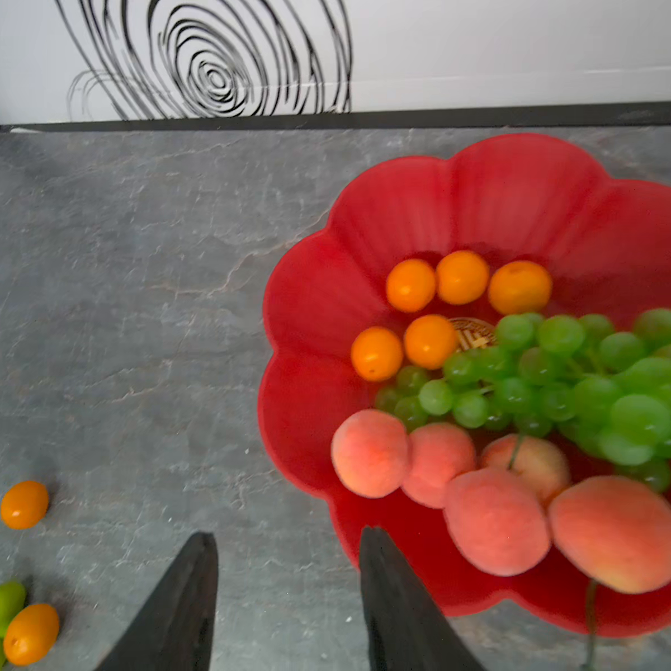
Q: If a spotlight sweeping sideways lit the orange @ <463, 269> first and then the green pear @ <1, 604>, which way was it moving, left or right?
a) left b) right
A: a) left
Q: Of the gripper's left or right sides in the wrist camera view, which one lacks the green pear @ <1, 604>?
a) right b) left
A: a) right
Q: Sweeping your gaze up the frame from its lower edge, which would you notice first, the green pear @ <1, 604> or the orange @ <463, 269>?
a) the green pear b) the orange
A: a) the green pear
